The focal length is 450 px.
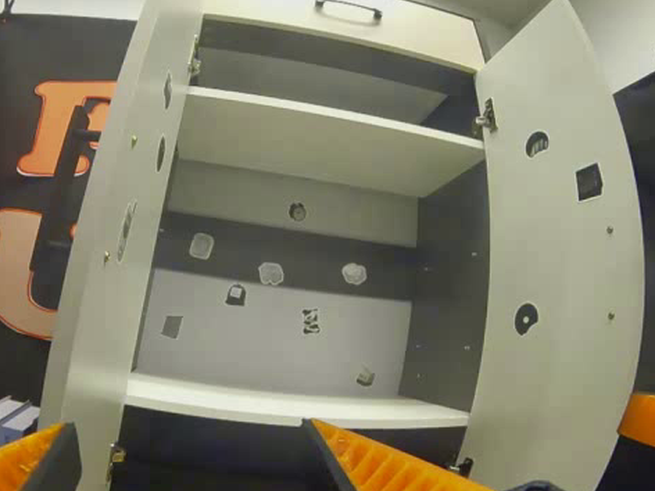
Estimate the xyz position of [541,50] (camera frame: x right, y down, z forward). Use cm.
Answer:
(33.2, -29.3, 52.8)

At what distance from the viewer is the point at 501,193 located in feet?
2.030

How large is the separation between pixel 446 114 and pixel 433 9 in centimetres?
22.3

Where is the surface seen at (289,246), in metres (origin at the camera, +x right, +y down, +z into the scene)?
(-0.070, 0.002, 0.818)

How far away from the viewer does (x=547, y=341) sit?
1.554 feet

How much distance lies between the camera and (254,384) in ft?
2.473

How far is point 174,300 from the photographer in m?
0.738

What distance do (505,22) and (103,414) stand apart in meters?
3.288

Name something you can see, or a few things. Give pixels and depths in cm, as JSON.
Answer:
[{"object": "white box", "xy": [6, 429], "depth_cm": 38.3}]

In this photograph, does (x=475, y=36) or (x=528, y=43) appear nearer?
(x=528, y=43)

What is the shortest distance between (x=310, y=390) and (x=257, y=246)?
31.9 cm

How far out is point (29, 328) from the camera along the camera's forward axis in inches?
30.39

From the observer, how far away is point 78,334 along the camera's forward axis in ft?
0.738

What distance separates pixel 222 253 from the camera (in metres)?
0.779

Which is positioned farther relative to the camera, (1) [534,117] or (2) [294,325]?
(2) [294,325]

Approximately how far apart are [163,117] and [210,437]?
1.905ft

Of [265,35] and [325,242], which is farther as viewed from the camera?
[325,242]

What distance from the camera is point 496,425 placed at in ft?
1.671
